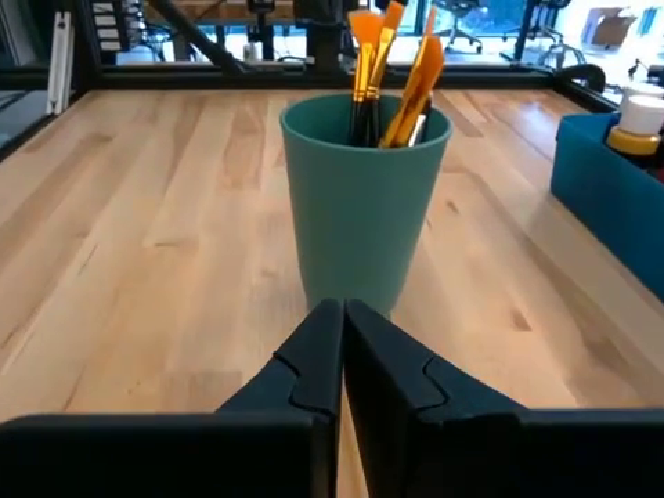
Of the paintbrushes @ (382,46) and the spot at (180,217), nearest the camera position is the paintbrushes @ (382,46).
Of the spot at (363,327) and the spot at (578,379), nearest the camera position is the spot at (363,327).
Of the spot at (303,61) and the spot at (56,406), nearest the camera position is the spot at (56,406).
